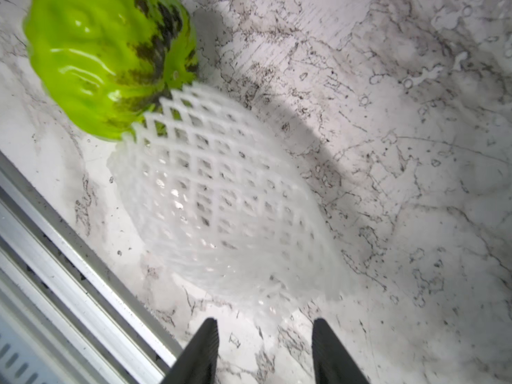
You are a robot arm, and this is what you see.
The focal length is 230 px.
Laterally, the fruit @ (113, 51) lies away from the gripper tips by 6.0 centimetres to the left.
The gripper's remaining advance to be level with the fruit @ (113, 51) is 4.3 centimetres.
